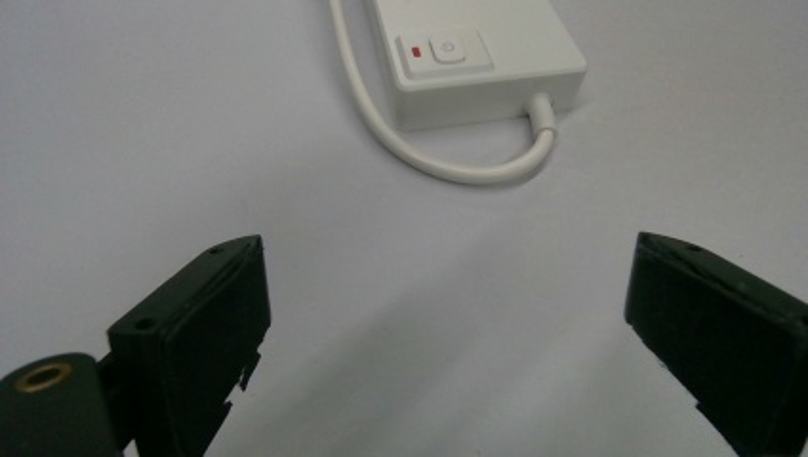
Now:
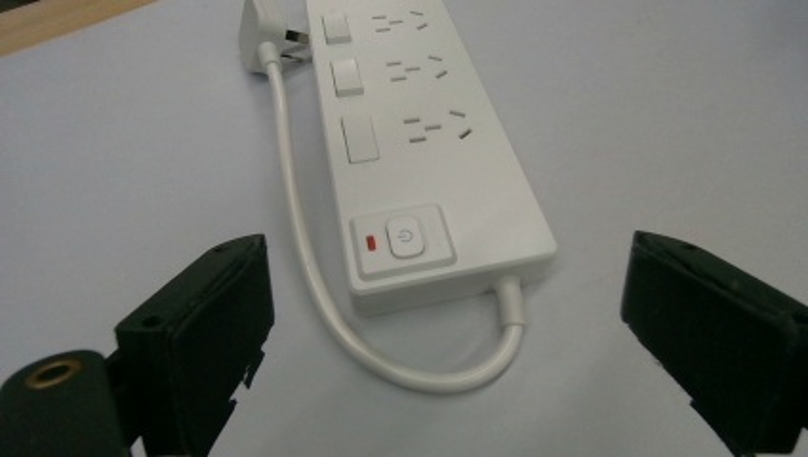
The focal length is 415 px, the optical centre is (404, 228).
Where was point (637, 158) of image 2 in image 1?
[660, 23]
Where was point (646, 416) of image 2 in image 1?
[667, 211]
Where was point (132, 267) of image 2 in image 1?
[192, 91]
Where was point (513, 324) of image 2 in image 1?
[546, 129]
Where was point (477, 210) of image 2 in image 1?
[512, 34]
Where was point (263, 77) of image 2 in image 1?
out of view
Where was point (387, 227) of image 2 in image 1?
[431, 41]
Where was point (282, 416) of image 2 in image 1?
[334, 199]
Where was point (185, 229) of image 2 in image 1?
[239, 64]
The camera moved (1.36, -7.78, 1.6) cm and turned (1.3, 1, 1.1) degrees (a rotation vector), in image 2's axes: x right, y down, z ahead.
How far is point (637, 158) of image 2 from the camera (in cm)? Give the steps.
Match in image 1: (660, 23)
Lens distortion: small
Corrected for the turn = (660, 23) rotated by (-1.3, -1, -1.1) degrees = (644, 32)
Disparity in y = 32 − 158 = -126 px
Pixels from centre = 32 − 228 = -196 px
Depth = (focal length × move down − pixels from centre × move ahead) ÷ disparity = (415 × (-7.78) − (-196) × 1.6) ÷ (-126) = (-3228.7 − (-313.6)) ÷ (-126) = -2915.1 ÷ (-126) = 23.1 cm
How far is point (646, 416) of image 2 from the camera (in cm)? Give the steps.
Match in image 1: (667, 211)
Lens distortion: small
Corrected for the turn = (667, 211) rotated by (-1.3, -1, -1.1) degrees = (656, 216)
Disparity in y = 216 − 416 = -200 px
Pixels from centre = 216 − 228 = -12 px
Depth = (focal length × move down − pixels from centre × move ahead) ÷ disparity = (415 × (-7.78) − (-12) × 1.6) ÷ (-200) = (-3228.7 − (-19.2)) ÷ (-200) = -3209.5 ÷ (-200) = 16.0 cm
